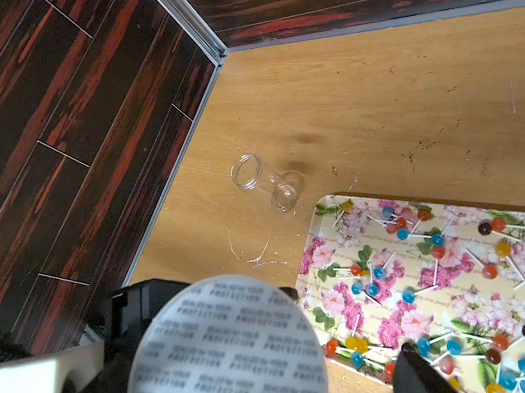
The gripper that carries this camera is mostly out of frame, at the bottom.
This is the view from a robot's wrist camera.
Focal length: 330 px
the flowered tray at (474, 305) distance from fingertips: 38 centimeters.
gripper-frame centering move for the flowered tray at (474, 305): 24 centimeters right / 19 centimeters down.
